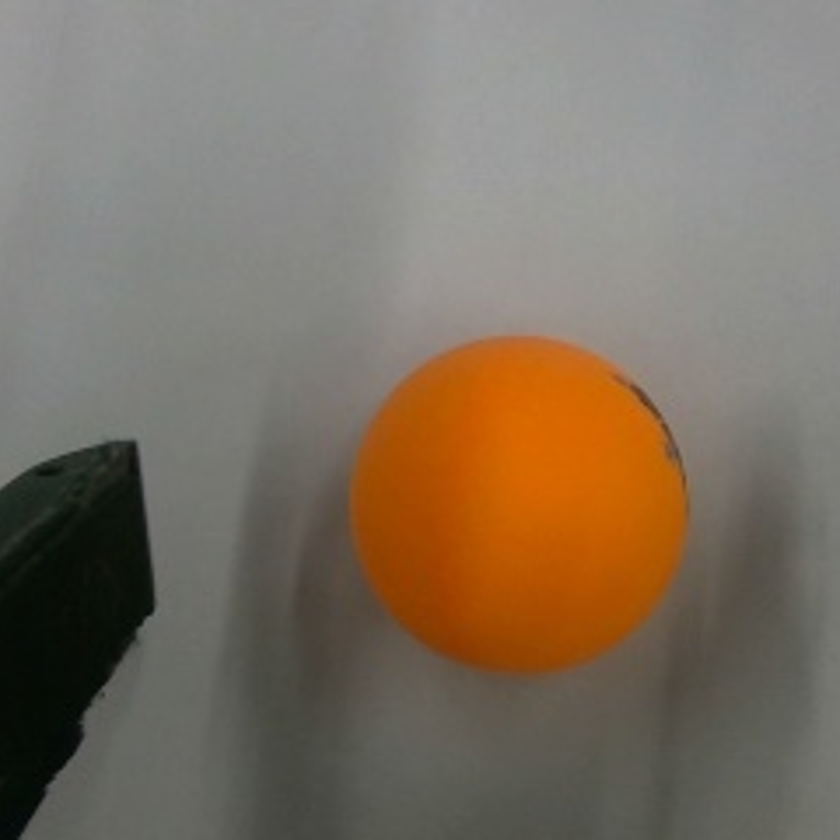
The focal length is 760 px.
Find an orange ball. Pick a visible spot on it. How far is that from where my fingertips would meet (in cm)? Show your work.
Where the fingertips would meet: pixel (505, 470), depth ≈ 11.4 cm
Orange ball: pixel (519, 484), depth ≈ 8.0 cm
Forward = object depth - fingertip depth = 8.0 - 11.4 = -3.4 cm
Right of the fingertips ≈ -0.1 cm
Down from the fingertips ≈ -0.1 cm
Total distance = sqrt(forward^2 + right^2 + down^2) = sqrt((-3.4)^2 + (-0.1)^2 + (-0.1)^2) = 3.4 cm
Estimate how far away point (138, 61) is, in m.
0.13
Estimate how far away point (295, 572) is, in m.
0.12
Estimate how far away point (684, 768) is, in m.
0.11
